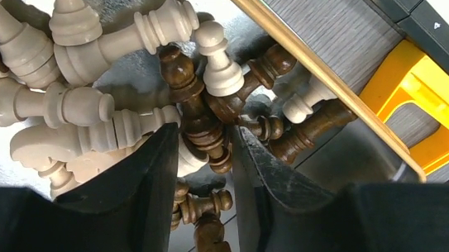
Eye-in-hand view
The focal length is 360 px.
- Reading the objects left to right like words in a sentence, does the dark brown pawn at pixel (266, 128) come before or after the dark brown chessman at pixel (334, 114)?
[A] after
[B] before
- [B]
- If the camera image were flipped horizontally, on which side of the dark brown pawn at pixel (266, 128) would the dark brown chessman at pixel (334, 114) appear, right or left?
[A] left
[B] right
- [A]
